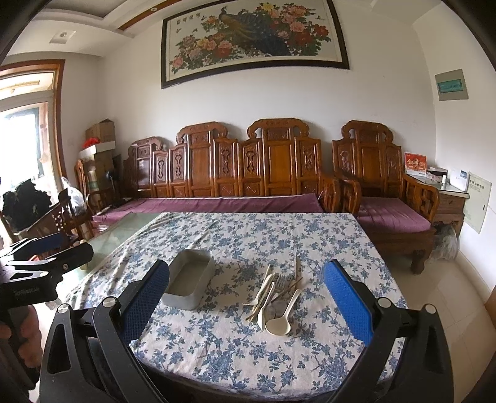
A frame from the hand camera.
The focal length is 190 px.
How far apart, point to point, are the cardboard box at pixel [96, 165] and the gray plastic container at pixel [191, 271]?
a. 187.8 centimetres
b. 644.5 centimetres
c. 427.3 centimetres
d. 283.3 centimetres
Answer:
a. 187.8 centimetres
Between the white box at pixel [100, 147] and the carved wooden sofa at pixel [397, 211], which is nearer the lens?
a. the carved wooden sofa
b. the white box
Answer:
a. the carved wooden sofa
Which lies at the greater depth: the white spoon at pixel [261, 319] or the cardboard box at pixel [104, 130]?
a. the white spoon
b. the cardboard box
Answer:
b. the cardboard box
